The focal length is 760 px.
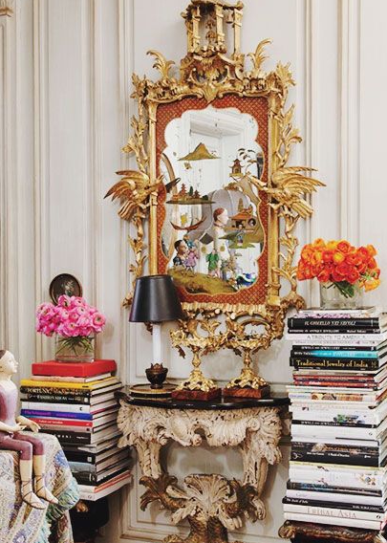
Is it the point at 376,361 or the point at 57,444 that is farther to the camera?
the point at 376,361

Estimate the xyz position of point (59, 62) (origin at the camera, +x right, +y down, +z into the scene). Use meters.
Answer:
(-0.72, -1.12, 4.13)

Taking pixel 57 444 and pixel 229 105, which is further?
pixel 229 105

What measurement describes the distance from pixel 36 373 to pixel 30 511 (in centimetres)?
161

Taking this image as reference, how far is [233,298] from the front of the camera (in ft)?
12.2

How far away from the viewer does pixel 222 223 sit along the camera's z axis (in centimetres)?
372

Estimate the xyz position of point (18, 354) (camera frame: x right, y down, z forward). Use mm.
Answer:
(-960, 454, 4168)

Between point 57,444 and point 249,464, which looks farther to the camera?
point 249,464

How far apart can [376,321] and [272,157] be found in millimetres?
1019

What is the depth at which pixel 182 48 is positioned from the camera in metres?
3.85

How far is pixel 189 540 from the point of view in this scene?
3.64 m

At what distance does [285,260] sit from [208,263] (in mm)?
380

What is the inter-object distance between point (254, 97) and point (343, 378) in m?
1.43

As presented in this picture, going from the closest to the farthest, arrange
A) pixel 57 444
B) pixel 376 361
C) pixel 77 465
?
pixel 57 444
pixel 376 361
pixel 77 465

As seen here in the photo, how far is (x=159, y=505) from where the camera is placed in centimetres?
386

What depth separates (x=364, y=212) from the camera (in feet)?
11.4

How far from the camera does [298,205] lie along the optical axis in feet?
11.8

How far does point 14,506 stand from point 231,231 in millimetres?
1936

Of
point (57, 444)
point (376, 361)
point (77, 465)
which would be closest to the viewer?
point (57, 444)

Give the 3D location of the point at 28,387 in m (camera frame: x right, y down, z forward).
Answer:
(-0.80, 0.56, 3.68)

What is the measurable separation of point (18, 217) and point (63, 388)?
108cm

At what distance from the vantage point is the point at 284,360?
3.64m

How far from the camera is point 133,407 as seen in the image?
365 cm
